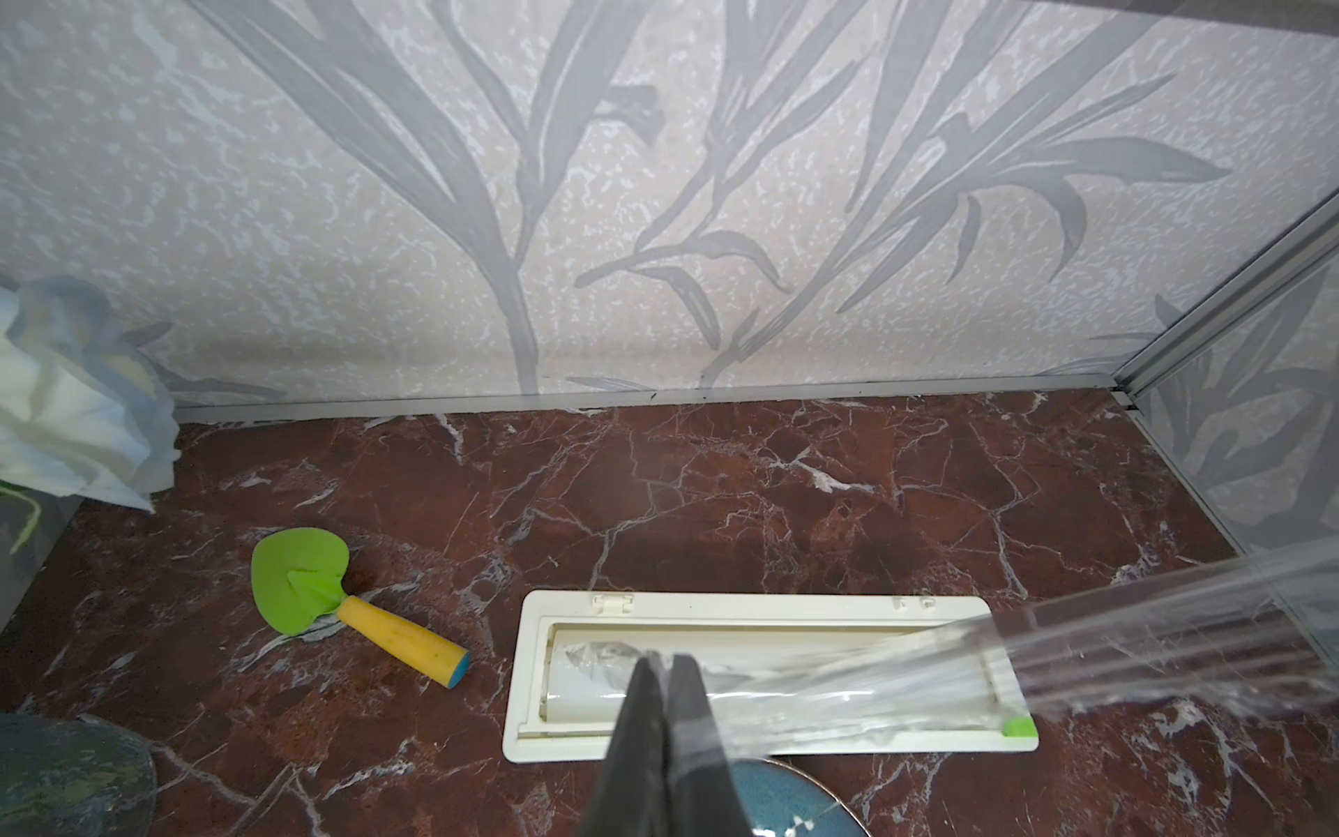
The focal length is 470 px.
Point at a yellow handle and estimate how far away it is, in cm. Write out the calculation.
Location: (415, 646)
Edges: (341, 604), (464, 672)
Apparent span = √((464 − 341)² + (672 − 604)²) = 141 px
Real span ≈ 10.5 cm
Depth = focal length × real span / apparent span = 470 × 10.5 / 141 = 35.0 cm
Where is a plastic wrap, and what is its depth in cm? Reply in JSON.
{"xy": [1197, 632], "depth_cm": 44.4}
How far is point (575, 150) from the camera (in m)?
0.345
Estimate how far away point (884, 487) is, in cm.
49.5
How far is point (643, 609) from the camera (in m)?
0.326
